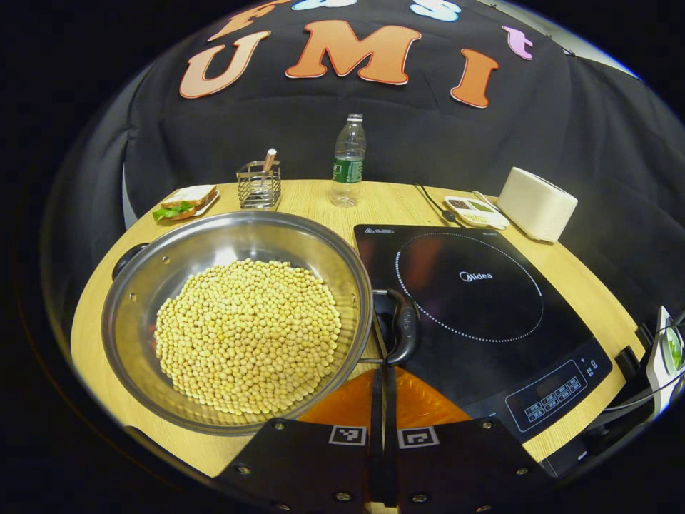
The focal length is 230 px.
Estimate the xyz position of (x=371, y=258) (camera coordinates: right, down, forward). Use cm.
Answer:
(3.3, 0.2, 26.0)

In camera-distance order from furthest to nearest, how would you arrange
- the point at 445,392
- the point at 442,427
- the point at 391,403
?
the point at 445,392
the point at 391,403
the point at 442,427

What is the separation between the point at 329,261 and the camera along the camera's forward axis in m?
0.248

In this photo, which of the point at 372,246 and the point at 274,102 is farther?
the point at 274,102

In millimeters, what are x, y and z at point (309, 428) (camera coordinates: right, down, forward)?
(-17, 74, 63)

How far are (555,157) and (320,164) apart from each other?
109.6 centimetres

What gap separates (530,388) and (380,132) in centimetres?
78.8

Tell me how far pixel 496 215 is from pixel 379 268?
1.533 feet

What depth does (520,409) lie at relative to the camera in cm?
9.8

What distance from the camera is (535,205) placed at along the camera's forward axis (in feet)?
1.397

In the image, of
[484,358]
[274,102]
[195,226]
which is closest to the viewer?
[484,358]

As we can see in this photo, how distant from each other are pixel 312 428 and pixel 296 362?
11.6 centimetres

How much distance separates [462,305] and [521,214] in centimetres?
51.5

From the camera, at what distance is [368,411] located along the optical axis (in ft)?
0.261

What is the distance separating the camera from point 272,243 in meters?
0.289

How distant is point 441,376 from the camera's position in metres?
0.139

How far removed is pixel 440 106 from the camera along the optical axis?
21.92 inches

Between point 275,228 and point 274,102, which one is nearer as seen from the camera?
point 275,228

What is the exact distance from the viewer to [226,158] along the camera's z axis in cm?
64.6

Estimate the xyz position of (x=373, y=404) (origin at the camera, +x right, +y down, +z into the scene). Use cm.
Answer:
(1.1, 7.8, 8.6)

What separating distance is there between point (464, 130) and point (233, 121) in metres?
0.795

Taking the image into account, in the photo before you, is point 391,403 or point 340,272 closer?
point 391,403

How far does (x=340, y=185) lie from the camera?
47.2cm
